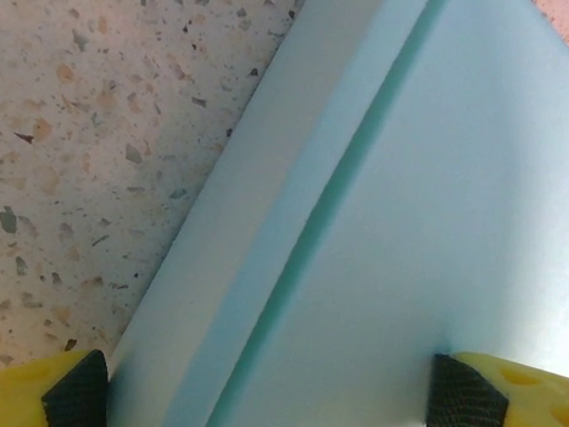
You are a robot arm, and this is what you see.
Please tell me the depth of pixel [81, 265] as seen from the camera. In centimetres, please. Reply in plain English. Pixel [81, 265] appears at a camera distance of 9.5 centimetres.
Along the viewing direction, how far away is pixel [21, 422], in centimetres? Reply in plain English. Pixel [21, 422] appears at a camera distance of 6.3 centimetres.
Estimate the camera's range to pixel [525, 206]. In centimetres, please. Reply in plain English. Looking through the camera, pixel [525, 206] is about 9.3 centimetres away.
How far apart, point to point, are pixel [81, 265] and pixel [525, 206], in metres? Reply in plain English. The 3D distance between pixel [81, 265] and pixel [525, 206] comes to 0.089 metres.
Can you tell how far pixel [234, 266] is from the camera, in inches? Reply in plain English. Relative to the camera, pixel [234, 266] sits at a depth of 2.8 inches.
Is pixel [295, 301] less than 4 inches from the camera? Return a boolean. True
